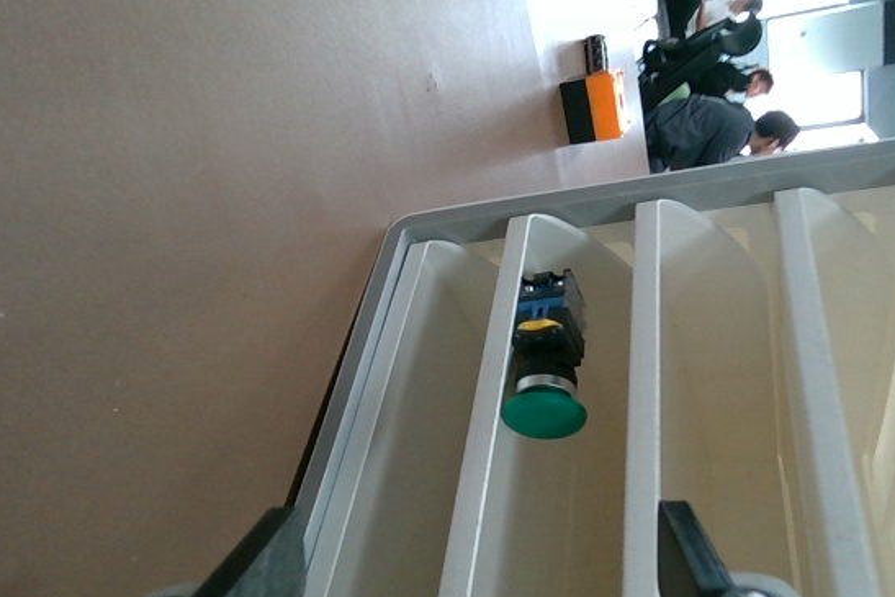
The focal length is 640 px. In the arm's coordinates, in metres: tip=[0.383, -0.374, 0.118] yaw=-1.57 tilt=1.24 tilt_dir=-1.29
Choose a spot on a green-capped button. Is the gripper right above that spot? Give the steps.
Green-capped button: at (544, 409)
Spot straight below the gripper: (131, 501)
Gap right in the picture ~ 0.117 m
Gap up in the picture ~ 0.026 m
Picture right, in the arm's axes = (cos(yaw), sin(yaw)) = (cos(-1.57), sin(-1.57)) = (0.001, -1.000)
Picture up, in the arm's axes = (-sin(yaw), cos(yaw)) = (1.000, 0.001)
Move = gap right * picture right + gap up * picture up = 0.117 * (0.001, -1.000) + 0.026 * (1.000, 0.001) = (0.026, -0.117) m
New position = tip + move = (0.383, -0.374) + (0.026, -0.117) = (0.409, -0.491) m
Length of the move = sqrt(0.026**2 + (-0.117)**2) = 0.120 m
Lined up (within 0.02 m)? 0.120 >= 0.02, so no
